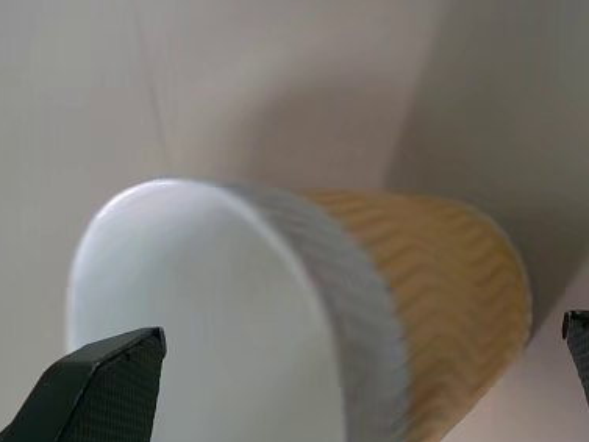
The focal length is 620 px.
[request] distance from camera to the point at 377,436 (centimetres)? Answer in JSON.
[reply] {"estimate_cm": 10.0}
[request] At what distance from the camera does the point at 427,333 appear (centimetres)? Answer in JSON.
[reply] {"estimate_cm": 11.6}
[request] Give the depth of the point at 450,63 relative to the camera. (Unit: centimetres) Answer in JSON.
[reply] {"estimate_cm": 18.1}
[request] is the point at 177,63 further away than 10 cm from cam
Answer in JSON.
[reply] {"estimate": true}
